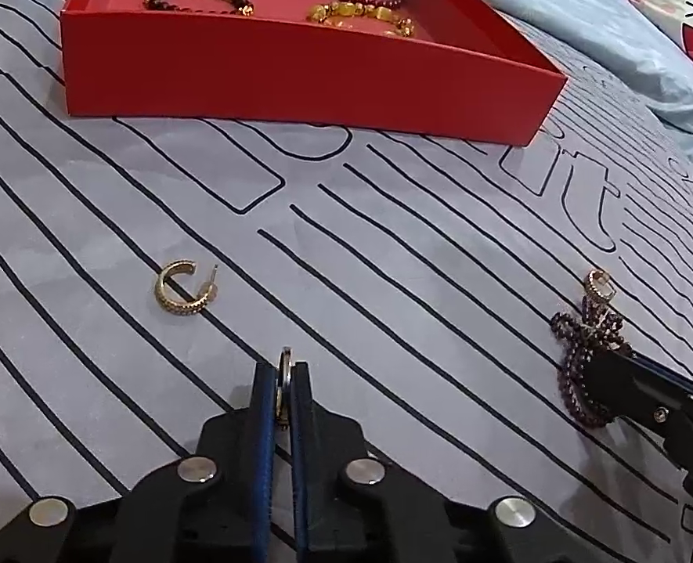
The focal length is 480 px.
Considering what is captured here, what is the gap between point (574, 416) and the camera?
163 mm

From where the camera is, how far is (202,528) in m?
0.067

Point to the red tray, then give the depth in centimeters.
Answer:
[305, 86], 18.9 centimeters

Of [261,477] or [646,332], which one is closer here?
[261,477]

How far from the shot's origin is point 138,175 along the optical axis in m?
0.163

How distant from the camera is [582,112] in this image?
339 millimetres

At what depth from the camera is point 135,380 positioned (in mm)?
122

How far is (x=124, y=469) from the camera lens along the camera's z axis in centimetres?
10.7

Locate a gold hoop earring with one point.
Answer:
(182, 290)

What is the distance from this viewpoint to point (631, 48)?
502 mm

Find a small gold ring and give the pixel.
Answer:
(283, 363)

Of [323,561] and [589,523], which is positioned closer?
[323,561]

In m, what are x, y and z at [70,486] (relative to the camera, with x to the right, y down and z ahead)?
(-0.067, 0.054, 0.099)

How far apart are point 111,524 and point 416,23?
37.8cm

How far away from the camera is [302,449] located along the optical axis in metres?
0.089

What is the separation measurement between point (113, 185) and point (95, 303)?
0.163 feet

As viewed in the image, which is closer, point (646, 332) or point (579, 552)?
point (579, 552)

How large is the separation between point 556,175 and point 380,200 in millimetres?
128

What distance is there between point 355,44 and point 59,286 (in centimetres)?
14.3

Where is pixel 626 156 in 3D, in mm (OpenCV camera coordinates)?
(219, -90, 319)
